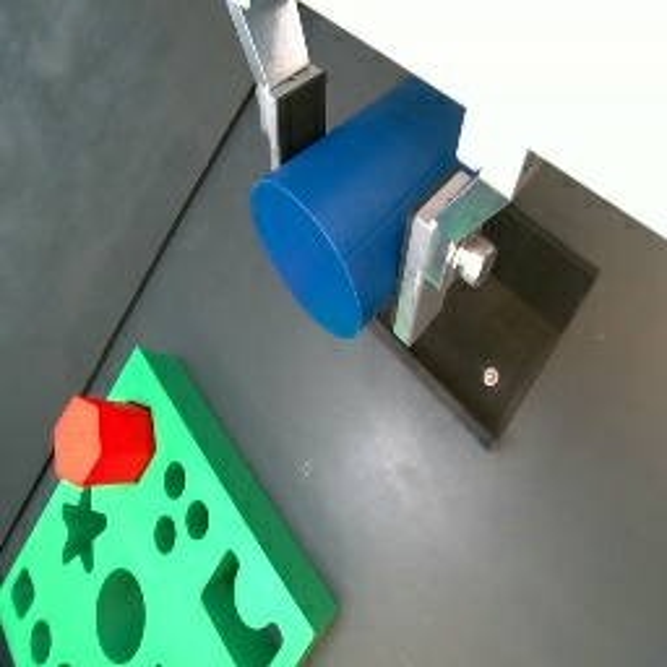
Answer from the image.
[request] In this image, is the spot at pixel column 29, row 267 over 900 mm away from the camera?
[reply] No
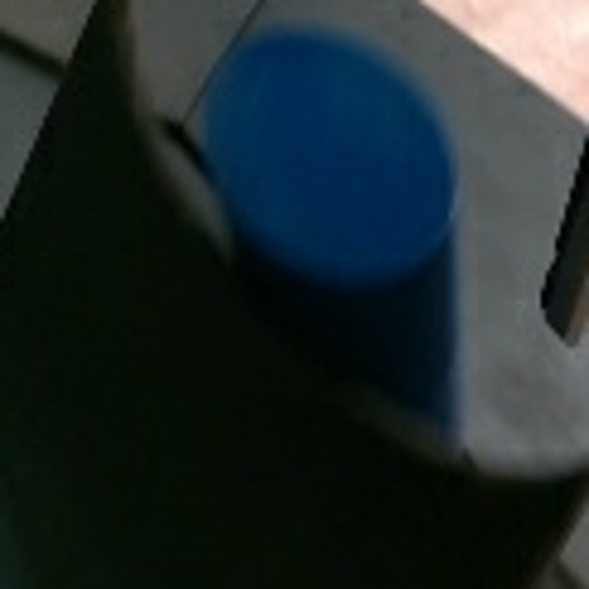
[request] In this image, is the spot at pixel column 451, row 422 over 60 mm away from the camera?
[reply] Yes
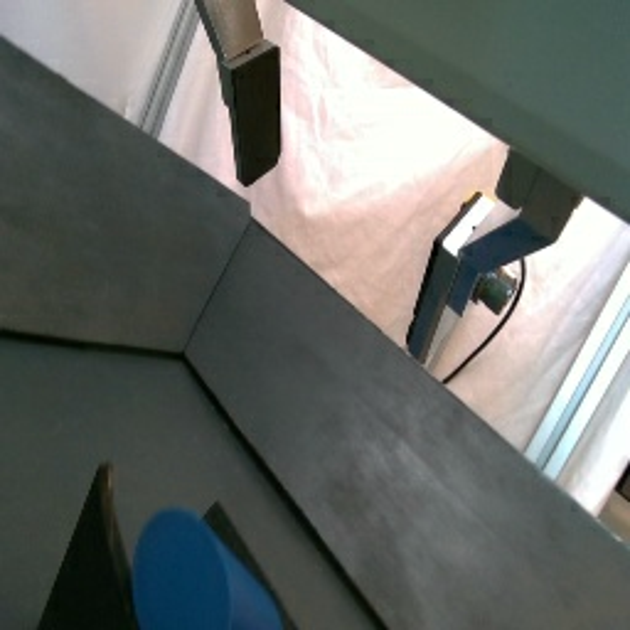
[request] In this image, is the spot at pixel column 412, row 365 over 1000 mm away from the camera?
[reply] No
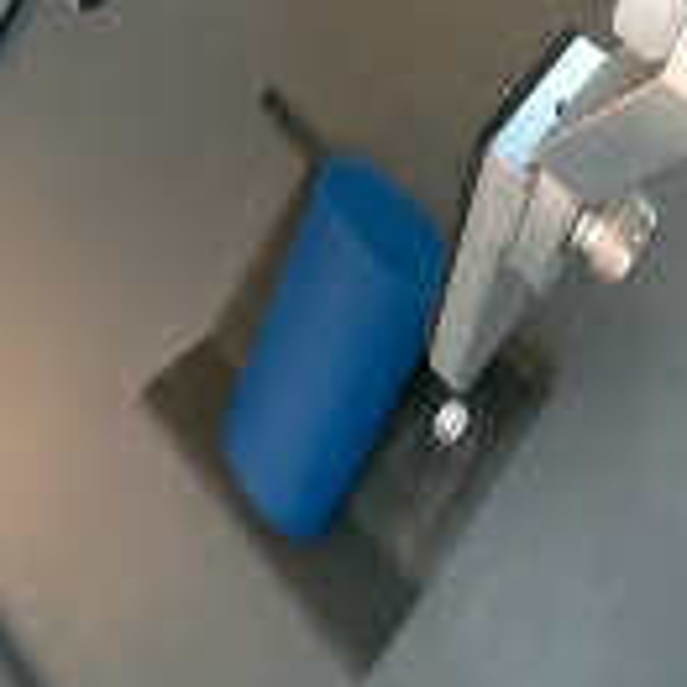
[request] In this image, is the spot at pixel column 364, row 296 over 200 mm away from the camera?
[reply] Yes
